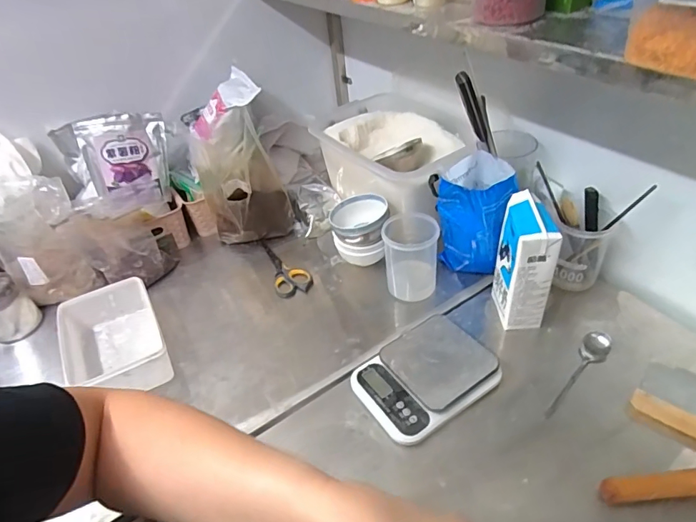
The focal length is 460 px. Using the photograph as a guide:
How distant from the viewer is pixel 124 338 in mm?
860

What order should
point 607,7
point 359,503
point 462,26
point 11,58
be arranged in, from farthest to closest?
point 11,58 > point 462,26 > point 607,7 > point 359,503

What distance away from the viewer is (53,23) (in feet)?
3.43

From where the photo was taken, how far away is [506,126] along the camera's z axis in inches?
34.16

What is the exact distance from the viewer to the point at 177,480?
30.6 centimetres

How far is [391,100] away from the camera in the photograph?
3.503ft

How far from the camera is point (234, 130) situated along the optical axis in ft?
3.20

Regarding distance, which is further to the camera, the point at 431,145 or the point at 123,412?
the point at 431,145

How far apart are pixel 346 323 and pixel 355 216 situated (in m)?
0.21

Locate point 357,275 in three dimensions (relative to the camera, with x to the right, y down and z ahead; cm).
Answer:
(1.9, 3.0, 91.3)

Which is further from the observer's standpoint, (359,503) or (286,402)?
(286,402)

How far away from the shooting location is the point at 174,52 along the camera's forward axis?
1.19 m

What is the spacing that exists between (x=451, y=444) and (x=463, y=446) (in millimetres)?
16

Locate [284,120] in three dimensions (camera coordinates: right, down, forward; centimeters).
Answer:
(-15.1, -33.7, 110.9)

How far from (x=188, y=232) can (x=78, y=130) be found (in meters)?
0.29

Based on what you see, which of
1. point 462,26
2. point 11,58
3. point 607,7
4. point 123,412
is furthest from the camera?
point 11,58

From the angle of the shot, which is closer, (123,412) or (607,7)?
(123,412)

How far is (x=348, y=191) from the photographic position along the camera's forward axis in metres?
1.10

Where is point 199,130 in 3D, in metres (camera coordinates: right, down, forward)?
(-0.324, -0.286, 1.011)

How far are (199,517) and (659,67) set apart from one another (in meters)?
0.52

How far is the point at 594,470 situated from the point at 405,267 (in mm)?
415

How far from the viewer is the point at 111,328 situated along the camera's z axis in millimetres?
870

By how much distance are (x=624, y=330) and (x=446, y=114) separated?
1.825 feet
